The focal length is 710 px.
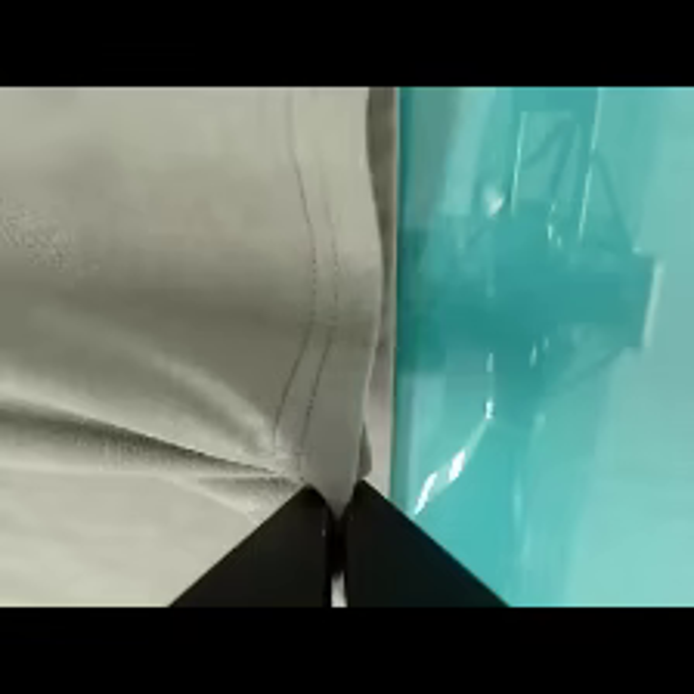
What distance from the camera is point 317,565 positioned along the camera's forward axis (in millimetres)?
117

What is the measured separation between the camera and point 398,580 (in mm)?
115

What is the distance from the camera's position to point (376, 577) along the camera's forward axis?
0.12 metres

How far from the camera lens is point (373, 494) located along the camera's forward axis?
0.15 meters

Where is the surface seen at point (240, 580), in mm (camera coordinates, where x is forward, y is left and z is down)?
(111, 10, 30)

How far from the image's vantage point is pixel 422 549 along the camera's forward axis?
125 mm

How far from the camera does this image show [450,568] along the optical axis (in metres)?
0.12

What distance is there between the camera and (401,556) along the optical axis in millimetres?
123

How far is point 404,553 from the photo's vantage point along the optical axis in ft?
0.41

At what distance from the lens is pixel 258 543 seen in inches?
4.99
